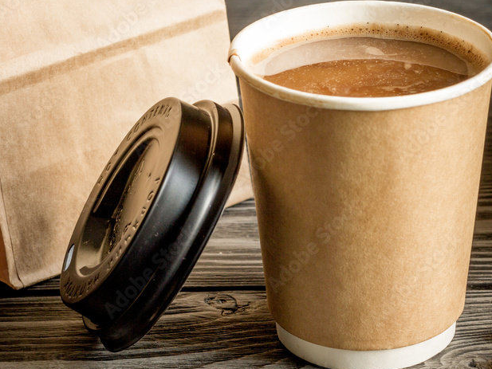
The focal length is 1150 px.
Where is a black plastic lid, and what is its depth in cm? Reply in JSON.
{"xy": [151, 217], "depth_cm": 33.0}
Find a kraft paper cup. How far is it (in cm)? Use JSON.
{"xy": [364, 195], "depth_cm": 33.0}
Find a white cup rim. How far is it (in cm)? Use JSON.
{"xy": [341, 102], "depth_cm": 31.4}
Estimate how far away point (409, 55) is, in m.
0.364
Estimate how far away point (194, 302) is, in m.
0.395
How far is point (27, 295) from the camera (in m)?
0.399
